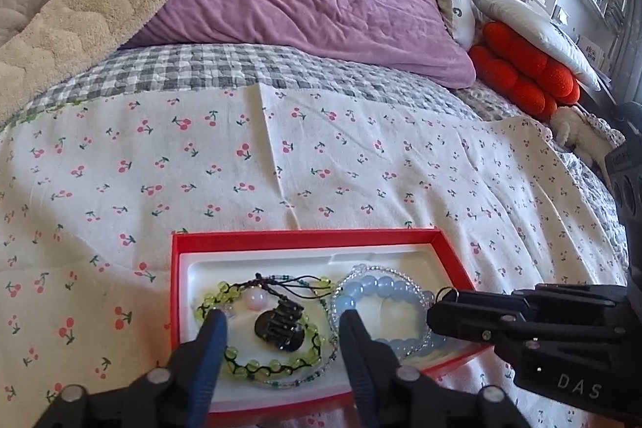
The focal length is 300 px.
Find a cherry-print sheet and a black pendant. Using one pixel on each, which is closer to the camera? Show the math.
Cherry-print sheet: at (36, 286), depth ≈ 16.0 cm
Black pendant: at (278, 326), depth ≈ 13.6 cm
Depths: 13.6 < 16.0
Closer: black pendant
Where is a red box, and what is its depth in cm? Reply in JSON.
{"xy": [186, 244], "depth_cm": 15.3}
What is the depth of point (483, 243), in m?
0.26
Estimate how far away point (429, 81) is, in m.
0.50
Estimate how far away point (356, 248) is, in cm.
18.4
